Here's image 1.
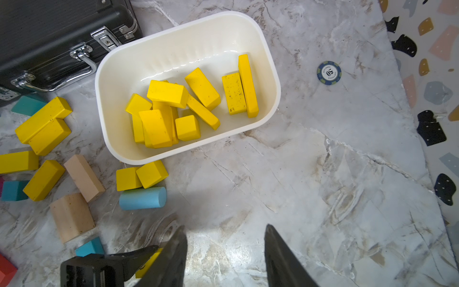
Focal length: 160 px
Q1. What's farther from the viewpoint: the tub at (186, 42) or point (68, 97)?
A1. Point (68, 97).

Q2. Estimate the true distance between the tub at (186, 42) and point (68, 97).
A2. About 243 mm.

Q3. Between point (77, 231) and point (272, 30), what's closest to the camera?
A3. Point (77, 231).

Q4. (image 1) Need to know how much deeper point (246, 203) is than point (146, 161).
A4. About 51 mm.

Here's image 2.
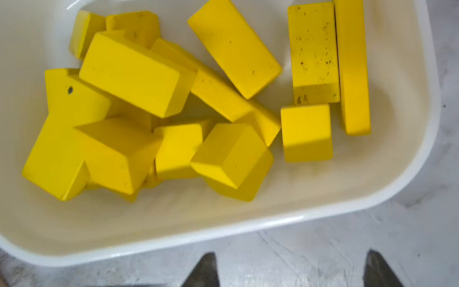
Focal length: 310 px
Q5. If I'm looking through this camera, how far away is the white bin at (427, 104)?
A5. About 135 mm.

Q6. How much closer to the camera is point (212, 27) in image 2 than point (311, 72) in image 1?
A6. 94 mm.

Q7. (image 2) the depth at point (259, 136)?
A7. About 185 mm.

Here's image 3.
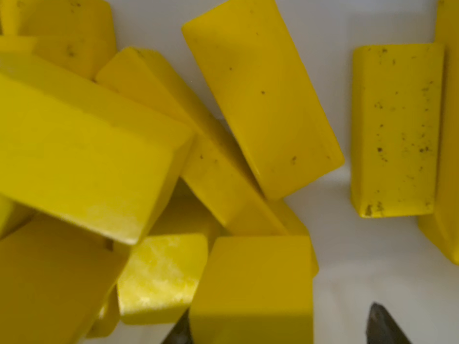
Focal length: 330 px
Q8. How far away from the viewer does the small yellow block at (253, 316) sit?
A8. About 80 mm.

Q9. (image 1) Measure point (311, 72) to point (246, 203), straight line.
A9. About 236 mm.

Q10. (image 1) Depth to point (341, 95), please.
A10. About 273 mm.

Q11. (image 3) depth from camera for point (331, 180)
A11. About 131 mm.

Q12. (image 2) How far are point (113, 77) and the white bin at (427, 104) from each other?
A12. About 160 mm.

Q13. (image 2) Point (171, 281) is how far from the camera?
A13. About 254 mm.

